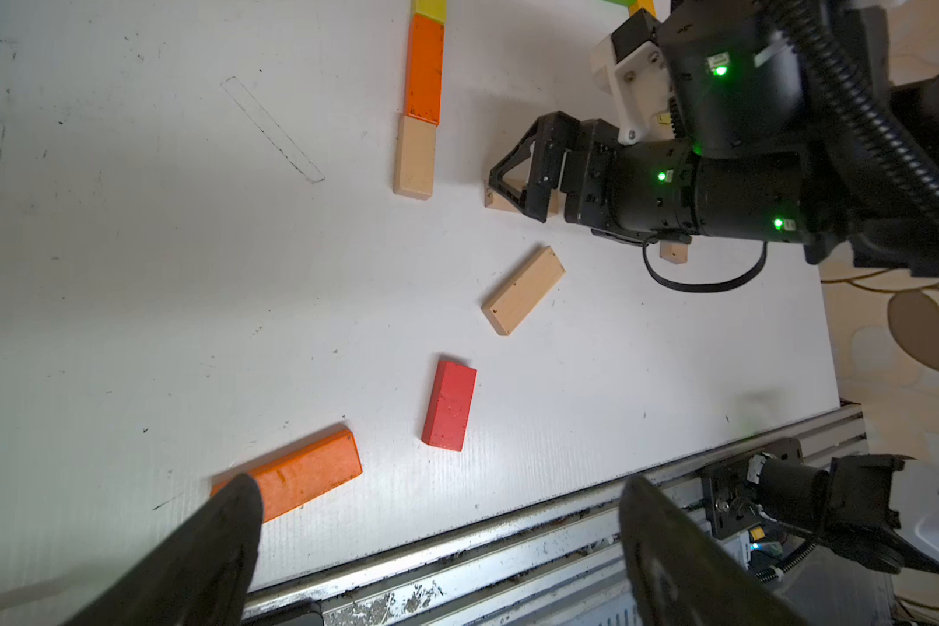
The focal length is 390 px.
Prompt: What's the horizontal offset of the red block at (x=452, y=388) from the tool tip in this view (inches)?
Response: Right: 0.4 inches

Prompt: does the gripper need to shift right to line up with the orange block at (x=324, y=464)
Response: No

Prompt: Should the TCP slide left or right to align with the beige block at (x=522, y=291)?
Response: Right

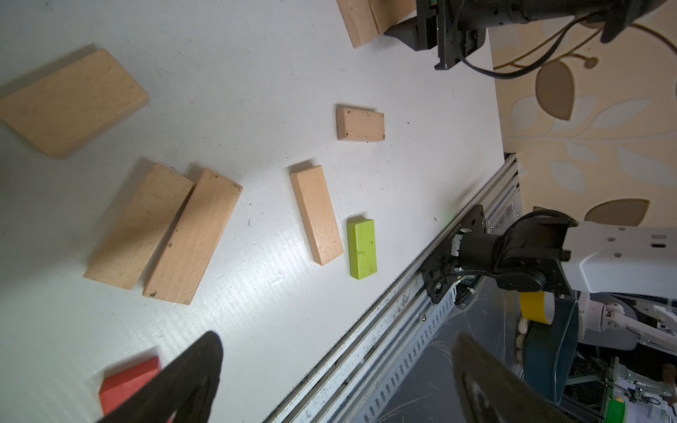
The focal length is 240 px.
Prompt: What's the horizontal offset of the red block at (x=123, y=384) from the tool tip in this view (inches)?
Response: Left: 5.3 inches

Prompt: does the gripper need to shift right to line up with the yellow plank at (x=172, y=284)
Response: No

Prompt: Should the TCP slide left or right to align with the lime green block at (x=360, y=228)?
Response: Right

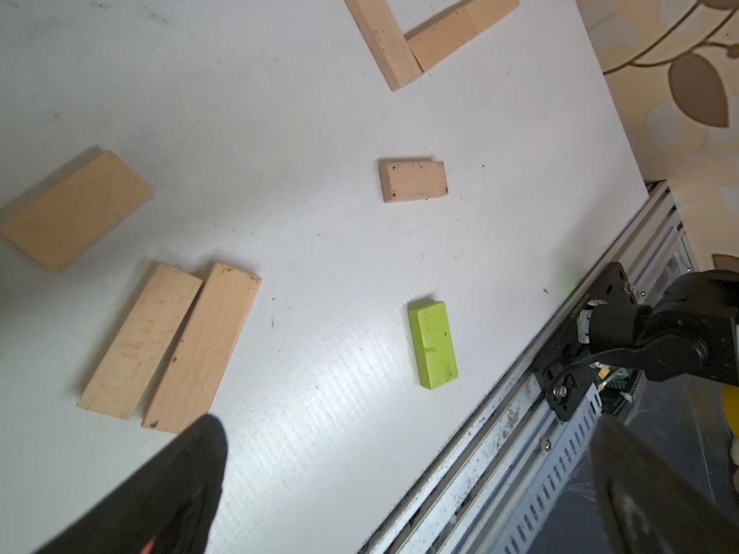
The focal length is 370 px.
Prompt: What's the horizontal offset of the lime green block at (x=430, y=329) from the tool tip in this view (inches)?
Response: Right: 0.7 inches

